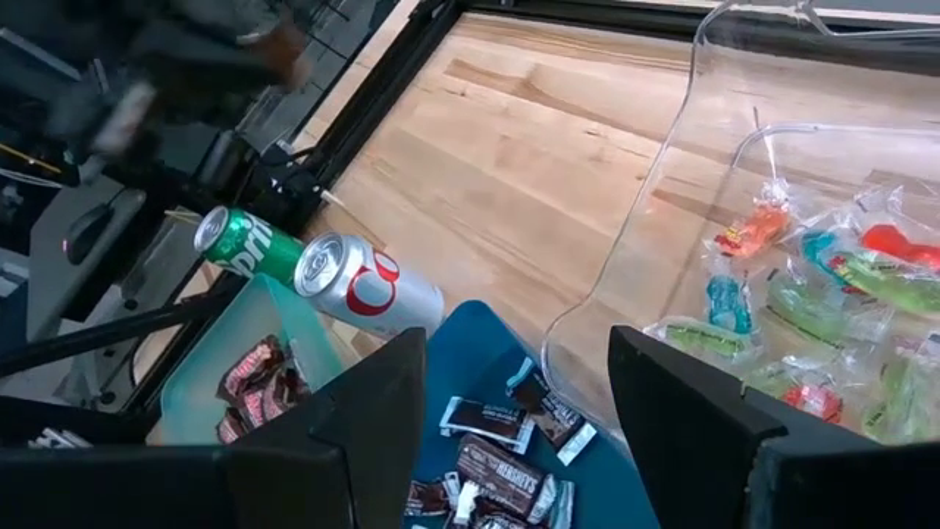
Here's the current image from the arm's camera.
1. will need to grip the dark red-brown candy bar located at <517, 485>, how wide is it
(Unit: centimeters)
~3.0 centimeters
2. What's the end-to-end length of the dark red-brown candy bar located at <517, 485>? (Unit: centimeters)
~7.3 centimeters
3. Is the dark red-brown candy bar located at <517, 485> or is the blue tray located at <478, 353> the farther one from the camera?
the blue tray
